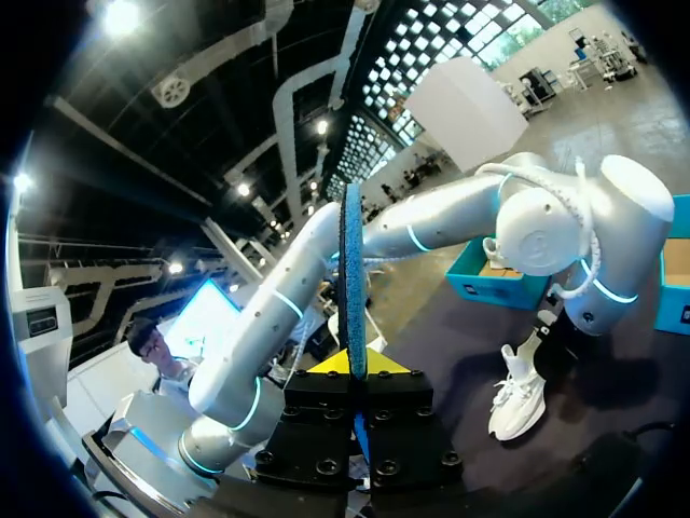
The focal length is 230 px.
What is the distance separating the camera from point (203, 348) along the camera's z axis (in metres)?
1.651

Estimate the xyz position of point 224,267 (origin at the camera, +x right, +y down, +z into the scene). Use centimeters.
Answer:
(-468.6, 5.9, 686.7)

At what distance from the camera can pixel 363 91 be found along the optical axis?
6.051 meters

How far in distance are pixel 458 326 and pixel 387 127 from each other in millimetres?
7753

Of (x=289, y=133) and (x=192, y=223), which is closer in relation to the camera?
(x=192, y=223)

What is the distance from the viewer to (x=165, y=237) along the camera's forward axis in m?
4.692

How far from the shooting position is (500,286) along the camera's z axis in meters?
0.593

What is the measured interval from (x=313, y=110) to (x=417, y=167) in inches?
157.59

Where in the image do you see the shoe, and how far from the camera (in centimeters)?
(516, 394), 31.2 centimeters

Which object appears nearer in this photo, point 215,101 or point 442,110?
point 215,101

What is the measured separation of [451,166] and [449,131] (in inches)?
67.15

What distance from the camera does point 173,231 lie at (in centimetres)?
484.0

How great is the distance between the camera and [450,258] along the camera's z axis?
295.7 cm

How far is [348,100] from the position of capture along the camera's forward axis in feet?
21.630

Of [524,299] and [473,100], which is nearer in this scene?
[524,299]

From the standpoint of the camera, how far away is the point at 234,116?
161.91 inches

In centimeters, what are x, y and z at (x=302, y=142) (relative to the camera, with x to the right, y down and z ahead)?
(-202.6, -428.7, 695.8)

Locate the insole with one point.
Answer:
[353, 271]

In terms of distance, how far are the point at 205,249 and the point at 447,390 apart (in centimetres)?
814.2
